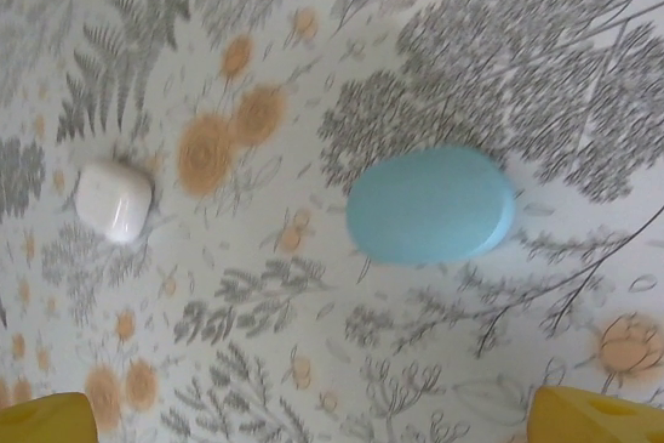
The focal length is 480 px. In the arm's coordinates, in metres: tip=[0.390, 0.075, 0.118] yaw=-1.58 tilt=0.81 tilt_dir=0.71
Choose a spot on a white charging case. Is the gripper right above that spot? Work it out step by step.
White charging case: pixel (113, 198)
Where the gripper would land: (468, 357)
Error right in the picture ≈ -0.193 m
Error up in the picture ≈ 0.083 m
Picture right, in the arm's axes = (cos(yaw), sin(yaw)) = (cos(-1.58), sin(-1.58)) = (-0.009, -1.000)
Picture up, in the arm's axes = (-sin(yaw), cos(yaw)) = (1.000, -0.009)
Move = error right · picture right + error up · picture up = -0.193 · (-0.009, -1.000) + 0.083 · (1.000, -0.009) = (0.085, 0.192) m
Target = tip + move = (0.390, 0.075) + (0.085, 0.192) = (0.475, 0.267) m
Length of the move = √(0.085² + 0.192²) = 0.210 m
Lined up (within 0.02 m)? 0.210 ≥ 0.02, so no
